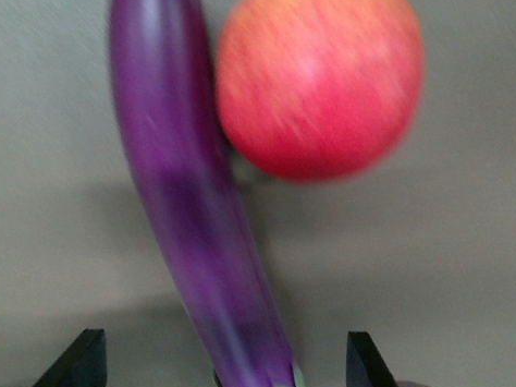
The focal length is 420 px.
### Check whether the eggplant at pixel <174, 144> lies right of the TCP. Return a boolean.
False

